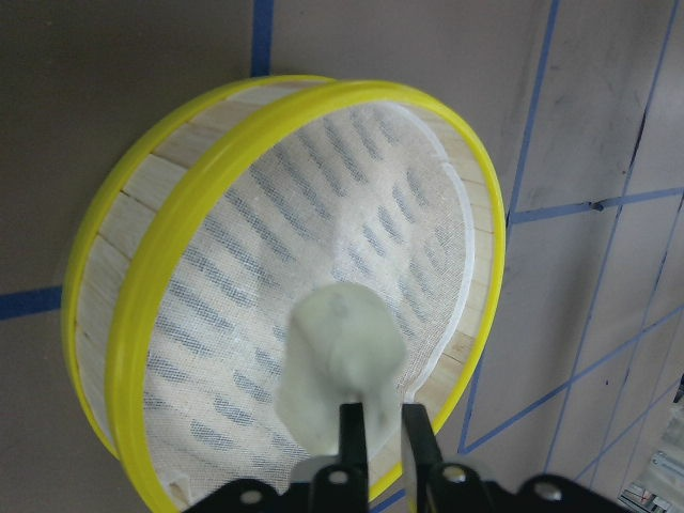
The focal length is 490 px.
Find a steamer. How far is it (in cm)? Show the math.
Pixel: (281, 187)
Endpoints: (66, 361), (499, 191)
Size in the image = √((499 − 66)² + (361 − 191)²) = 465 px
Actual size ≈ 21.4 cm
Distance from the camera = focal length × actual size / size in the image = 490 × 21.4 / 465 = 22.6 cm
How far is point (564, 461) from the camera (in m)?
0.734
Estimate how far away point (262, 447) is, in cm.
25.4
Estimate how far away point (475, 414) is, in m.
0.476
